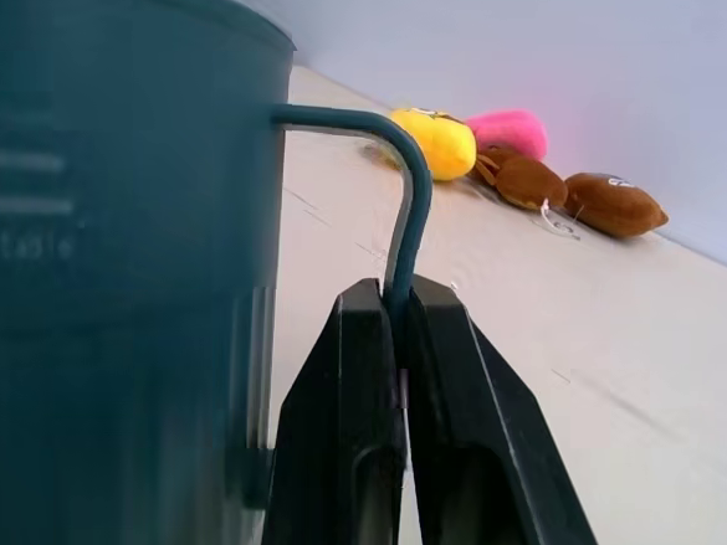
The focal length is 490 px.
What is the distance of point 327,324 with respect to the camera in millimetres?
77

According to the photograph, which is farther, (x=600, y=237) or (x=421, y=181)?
(x=600, y=237)

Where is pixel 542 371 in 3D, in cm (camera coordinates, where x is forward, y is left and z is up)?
(24.2, -8.9, -4.9)

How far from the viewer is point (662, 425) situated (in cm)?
22.8

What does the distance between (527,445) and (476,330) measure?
1.9 centimetres

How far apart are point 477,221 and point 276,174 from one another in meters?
0.352

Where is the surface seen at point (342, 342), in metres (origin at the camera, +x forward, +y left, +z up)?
(0.070, 0.003, -0.010)

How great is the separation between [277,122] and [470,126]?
44.6cm

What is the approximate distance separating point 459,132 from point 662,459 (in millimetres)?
288

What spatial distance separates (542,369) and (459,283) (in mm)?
78

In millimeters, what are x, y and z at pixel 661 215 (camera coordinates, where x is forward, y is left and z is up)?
(449, -276, 53)

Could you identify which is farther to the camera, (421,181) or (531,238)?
(531,238)

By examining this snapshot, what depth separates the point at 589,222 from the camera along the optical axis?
47.2 cm

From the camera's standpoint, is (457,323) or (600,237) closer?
(457,323)

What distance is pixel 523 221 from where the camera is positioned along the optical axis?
1.482 feet

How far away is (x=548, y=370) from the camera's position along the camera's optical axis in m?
0.245

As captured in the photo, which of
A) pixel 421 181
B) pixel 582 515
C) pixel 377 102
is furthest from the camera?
pixel 377 102

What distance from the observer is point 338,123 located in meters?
0.079

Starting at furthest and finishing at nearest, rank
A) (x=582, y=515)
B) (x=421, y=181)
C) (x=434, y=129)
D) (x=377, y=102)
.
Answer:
(x=377, y=102) → (x=434, y=129) → (x=421, y=181) → (x=582, y=515)

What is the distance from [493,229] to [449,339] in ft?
1.200

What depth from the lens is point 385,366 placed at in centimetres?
6.6

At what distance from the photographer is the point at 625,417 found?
22.5 centimetres

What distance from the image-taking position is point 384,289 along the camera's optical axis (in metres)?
0.086
